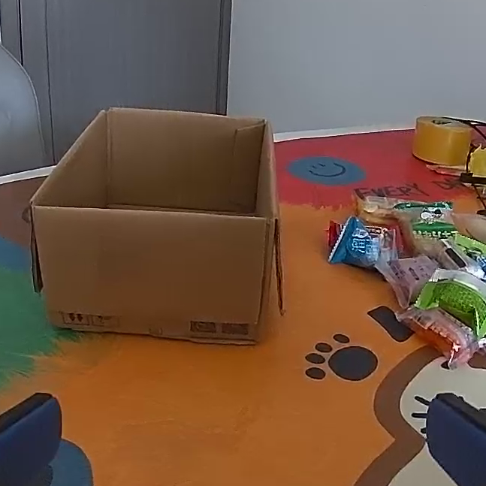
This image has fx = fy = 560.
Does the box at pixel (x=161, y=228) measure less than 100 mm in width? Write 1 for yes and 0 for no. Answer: 0
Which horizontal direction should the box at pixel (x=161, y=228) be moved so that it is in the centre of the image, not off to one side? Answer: right
